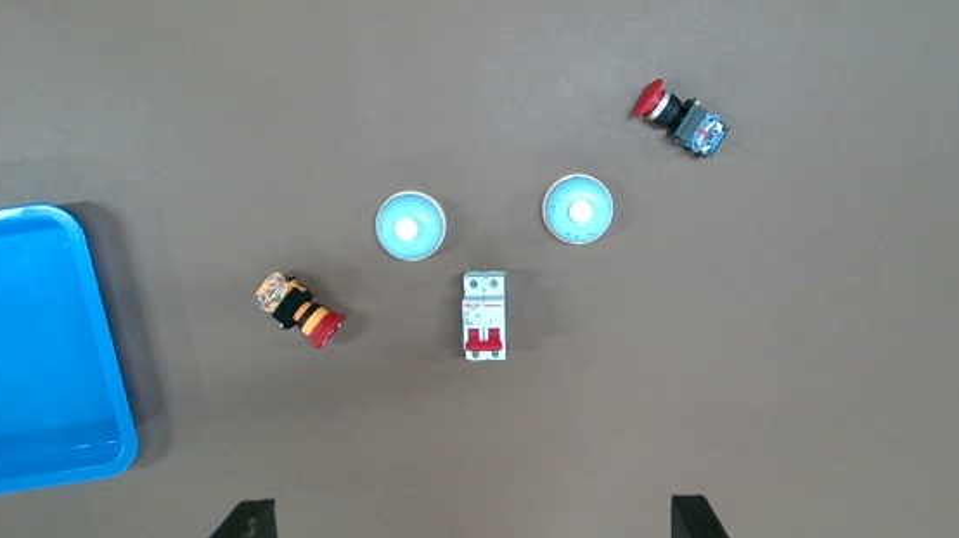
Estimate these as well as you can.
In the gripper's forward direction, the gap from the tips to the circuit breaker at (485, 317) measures 41 centimeters.
